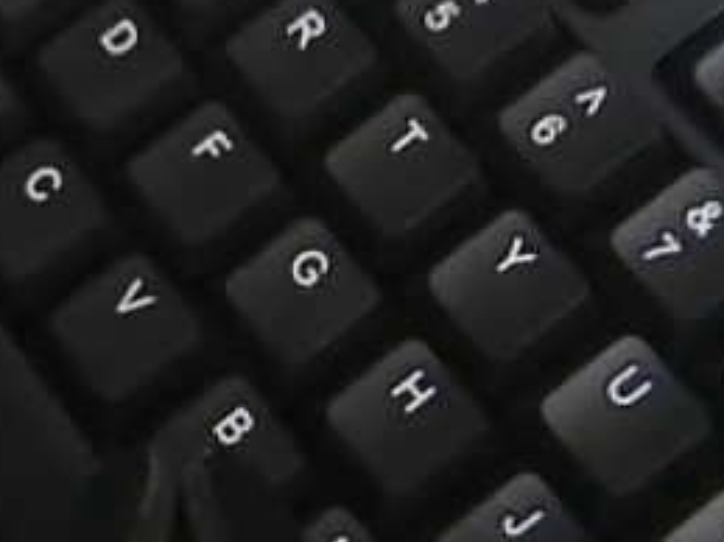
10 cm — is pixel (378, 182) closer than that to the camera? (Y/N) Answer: N
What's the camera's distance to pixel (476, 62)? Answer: around 17 cm
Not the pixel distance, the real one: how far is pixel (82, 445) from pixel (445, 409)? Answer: around 4 cm
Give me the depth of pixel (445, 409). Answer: around 16 cm
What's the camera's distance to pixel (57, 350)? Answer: around 16 cm
